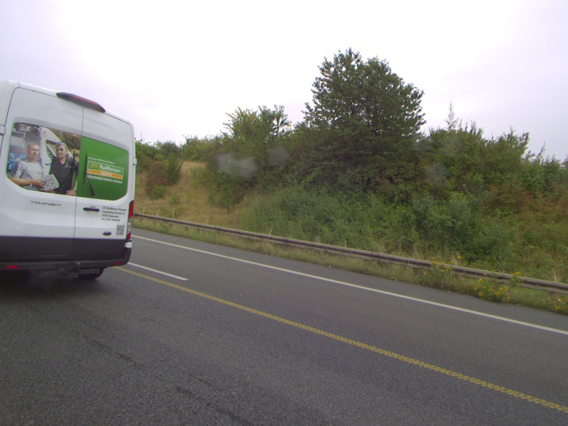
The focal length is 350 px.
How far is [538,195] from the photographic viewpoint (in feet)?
56.4

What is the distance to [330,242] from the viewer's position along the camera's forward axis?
1404cm

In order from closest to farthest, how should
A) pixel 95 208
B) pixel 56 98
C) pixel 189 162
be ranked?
pixel 56 98, pixel 95 208, pixel 189 162

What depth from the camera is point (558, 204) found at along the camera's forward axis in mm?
16012

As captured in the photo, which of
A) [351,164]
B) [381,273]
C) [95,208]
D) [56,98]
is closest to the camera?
[56,98]

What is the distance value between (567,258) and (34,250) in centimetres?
1665

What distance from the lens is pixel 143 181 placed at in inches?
227

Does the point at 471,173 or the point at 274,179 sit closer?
the point at 471,173

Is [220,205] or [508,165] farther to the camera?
[220,205]

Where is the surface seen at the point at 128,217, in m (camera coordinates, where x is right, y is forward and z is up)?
(-2.37, 5.49, -0.06)

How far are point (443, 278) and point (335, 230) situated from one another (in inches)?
240

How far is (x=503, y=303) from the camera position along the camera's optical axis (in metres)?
9.35

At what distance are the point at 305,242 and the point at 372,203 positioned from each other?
5.56 metres

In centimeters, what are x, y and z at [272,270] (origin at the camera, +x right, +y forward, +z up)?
(-33, 1030, -164)

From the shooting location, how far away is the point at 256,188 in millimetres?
26319

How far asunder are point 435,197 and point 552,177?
5933 millimetres

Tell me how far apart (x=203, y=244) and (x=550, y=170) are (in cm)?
1808

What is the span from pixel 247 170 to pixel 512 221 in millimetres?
18397

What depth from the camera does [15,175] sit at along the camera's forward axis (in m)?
4.34

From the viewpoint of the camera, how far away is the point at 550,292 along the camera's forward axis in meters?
9.96

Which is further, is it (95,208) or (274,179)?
(274,179)

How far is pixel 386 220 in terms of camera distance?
1781cm

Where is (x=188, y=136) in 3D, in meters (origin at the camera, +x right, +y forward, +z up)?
(-11.90, 44.84, 9.13)
